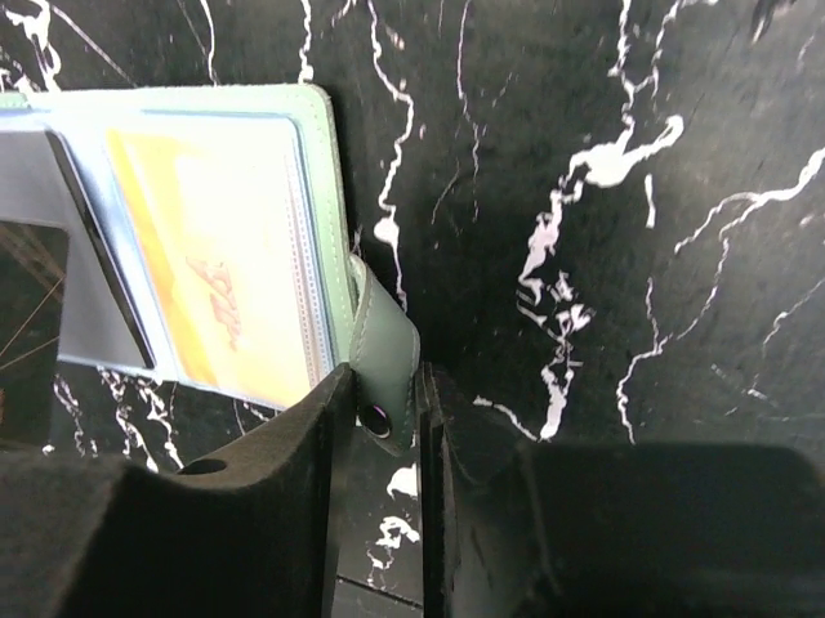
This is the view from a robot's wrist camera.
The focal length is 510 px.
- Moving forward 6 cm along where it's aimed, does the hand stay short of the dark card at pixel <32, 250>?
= no
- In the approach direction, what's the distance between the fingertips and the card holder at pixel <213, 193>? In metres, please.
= 0.033
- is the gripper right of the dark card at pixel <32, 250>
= yes
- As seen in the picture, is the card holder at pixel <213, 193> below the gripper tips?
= no
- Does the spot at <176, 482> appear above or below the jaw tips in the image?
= below
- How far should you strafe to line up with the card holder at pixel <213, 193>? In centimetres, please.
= left 4.6
